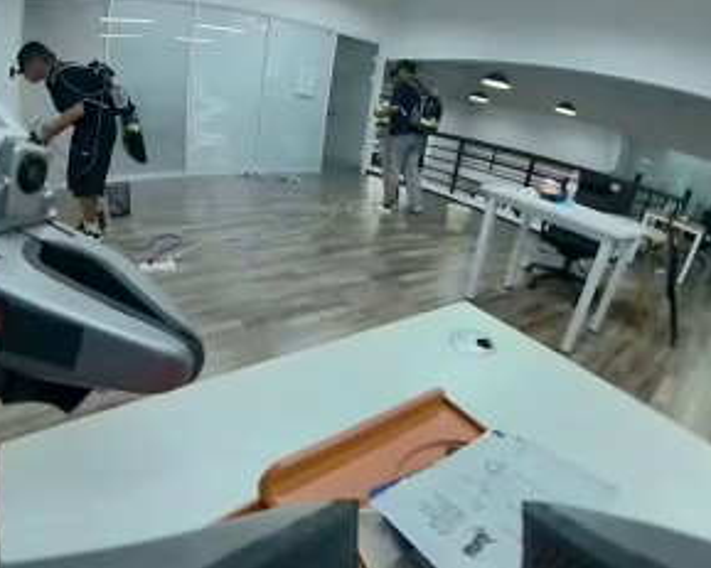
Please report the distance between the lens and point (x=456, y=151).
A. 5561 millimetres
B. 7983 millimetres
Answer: A. 5561 millimetres
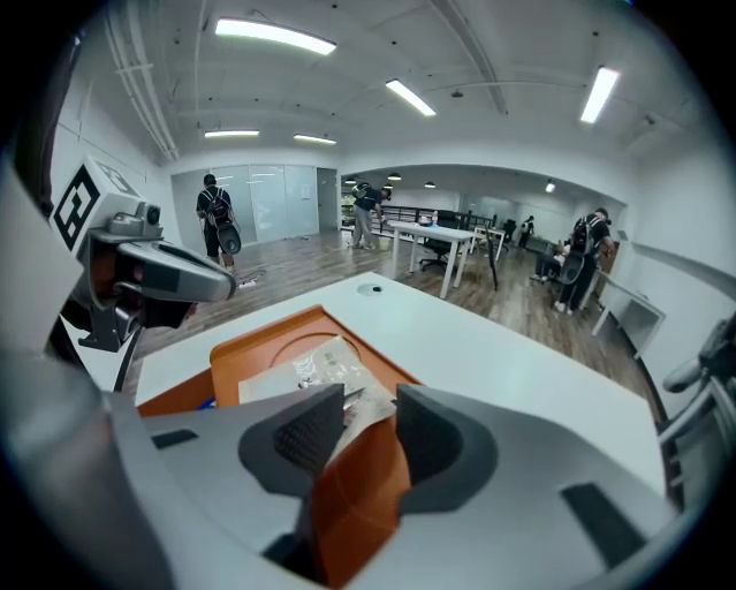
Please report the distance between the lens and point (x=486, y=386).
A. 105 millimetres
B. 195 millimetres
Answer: B. 195 millimetres
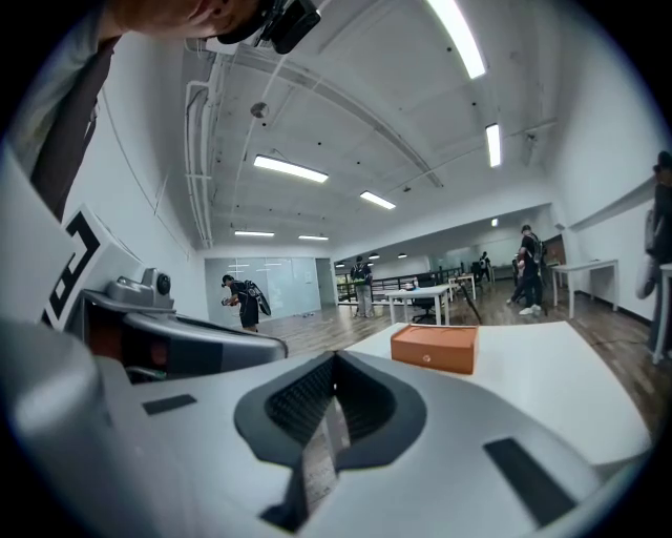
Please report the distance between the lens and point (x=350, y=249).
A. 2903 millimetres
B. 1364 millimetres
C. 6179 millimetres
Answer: C. 6179 millimetres
